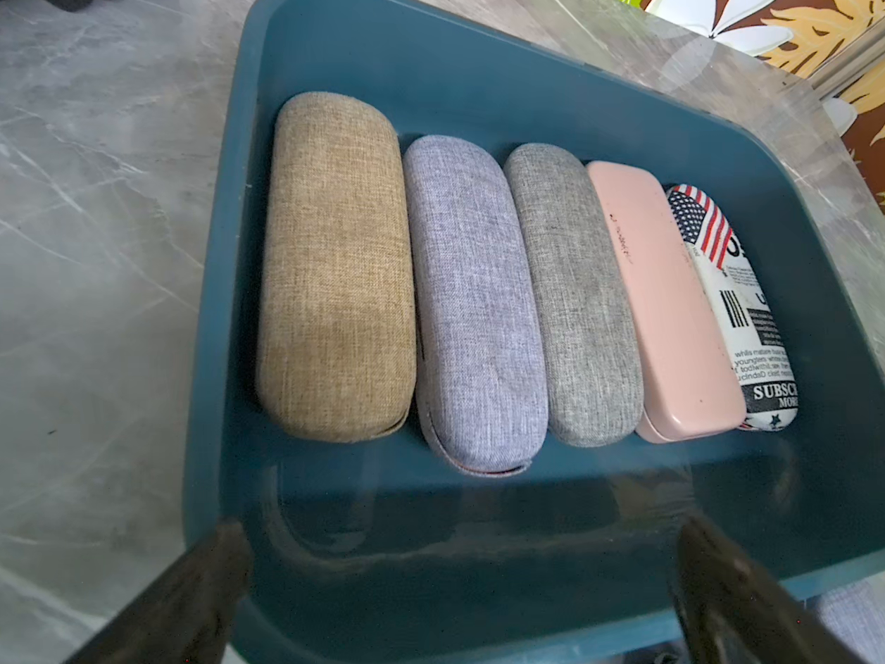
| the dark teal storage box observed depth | 18 centimetres |
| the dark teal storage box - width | 25 centimetres |
